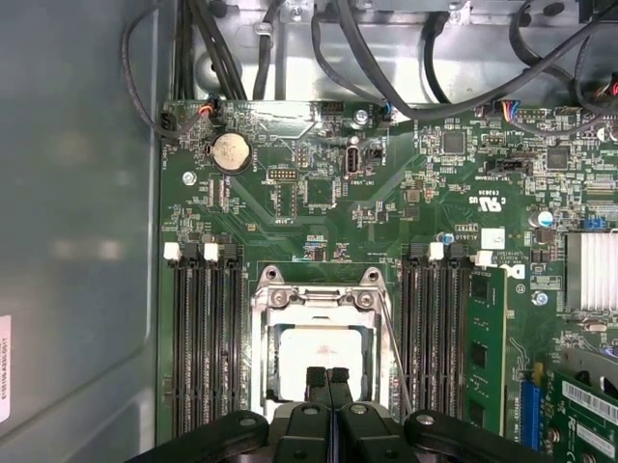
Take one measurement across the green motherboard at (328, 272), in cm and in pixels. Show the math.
Real size ≈ 22.3 cm
Edges: (160, 271), (564, 274)
Apparent size = √((564 − 160)² + (274 − 271)²) = 404 px
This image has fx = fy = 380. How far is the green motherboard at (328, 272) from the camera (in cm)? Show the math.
Depth = focal length × real size / apparent size = 380 × 22.3 / 404 = 21.0 cm
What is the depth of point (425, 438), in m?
0.103
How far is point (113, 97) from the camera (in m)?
0.166
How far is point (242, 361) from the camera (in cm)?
20.9
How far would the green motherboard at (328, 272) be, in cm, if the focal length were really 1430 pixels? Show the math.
Depth = focal length × real size / apparent size = 1430 × 22.3 / 404 = 78.9 cm
